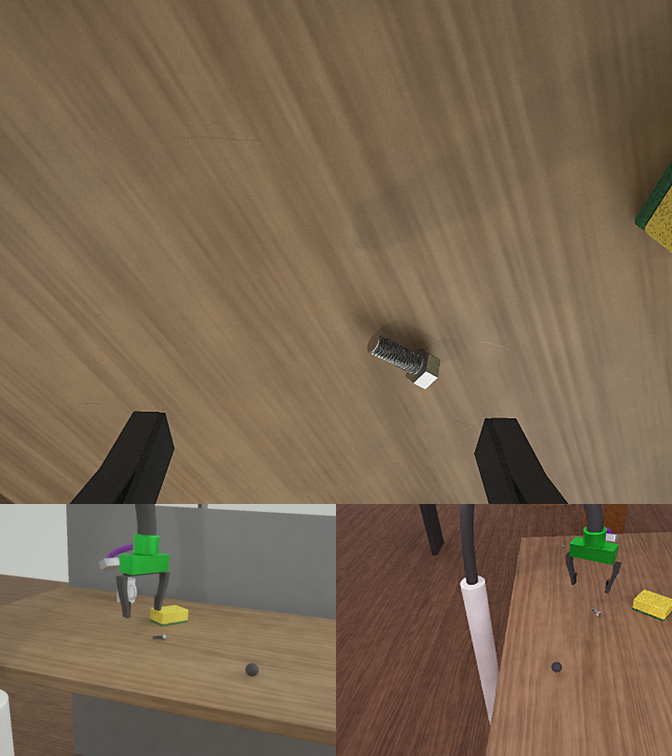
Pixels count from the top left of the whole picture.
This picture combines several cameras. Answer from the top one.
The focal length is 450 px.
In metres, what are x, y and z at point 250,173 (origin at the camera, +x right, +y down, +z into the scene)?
(-0.033, -0.030, 0.172)

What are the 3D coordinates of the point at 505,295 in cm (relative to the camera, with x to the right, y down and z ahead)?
(7.7, 2.0, 20.2)

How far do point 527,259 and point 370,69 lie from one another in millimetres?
104

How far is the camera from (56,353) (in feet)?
0.72

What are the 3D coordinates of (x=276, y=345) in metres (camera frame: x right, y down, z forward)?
(-0.029, 0.045, 0.217)

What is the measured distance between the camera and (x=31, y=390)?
23.3 centimetres

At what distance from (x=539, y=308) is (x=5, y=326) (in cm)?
25.0

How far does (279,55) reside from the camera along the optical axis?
0.495ft

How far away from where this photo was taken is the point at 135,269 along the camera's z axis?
0.20m

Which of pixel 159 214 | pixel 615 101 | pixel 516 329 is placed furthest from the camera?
pixel 516 329

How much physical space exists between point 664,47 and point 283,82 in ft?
0.42

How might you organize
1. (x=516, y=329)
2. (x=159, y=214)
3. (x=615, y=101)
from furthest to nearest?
1. (x=516, y=329)
2. (x=159, y=214)
3. (x=615, y=101)

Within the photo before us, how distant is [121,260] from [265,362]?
0.271 ft

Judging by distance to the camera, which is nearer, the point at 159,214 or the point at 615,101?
the point at 615,101

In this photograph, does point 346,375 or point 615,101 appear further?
point 346,375

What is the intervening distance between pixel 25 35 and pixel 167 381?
0.16m

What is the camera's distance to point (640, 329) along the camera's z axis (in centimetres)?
21.2

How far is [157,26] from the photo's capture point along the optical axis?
14.7 cm

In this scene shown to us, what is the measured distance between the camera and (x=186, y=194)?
17.7 cm

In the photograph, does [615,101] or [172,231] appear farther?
[172,231]

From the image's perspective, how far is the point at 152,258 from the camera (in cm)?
19.2

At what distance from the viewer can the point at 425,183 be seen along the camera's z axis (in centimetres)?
17.4

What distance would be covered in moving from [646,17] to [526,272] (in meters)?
0.10
